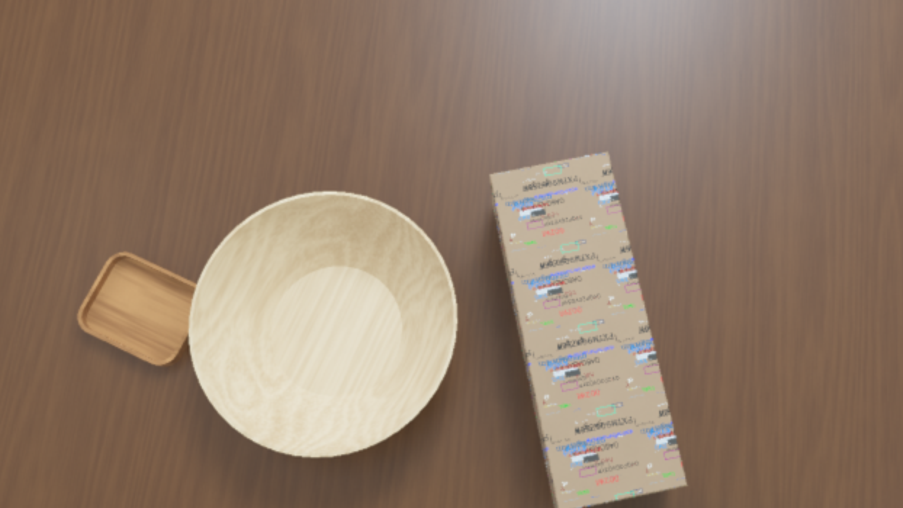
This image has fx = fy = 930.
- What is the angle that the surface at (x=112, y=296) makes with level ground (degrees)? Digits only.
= 0
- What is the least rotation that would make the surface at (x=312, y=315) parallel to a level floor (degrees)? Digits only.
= 0
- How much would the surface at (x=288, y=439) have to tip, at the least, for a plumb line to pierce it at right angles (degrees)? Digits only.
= 55
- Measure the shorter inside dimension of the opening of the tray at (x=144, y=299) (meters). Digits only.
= 0.06
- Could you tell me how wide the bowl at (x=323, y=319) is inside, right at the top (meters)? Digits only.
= 0.18
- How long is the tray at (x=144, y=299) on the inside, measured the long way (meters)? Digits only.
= 0.07
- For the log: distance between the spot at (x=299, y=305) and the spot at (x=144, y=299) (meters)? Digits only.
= 0.11
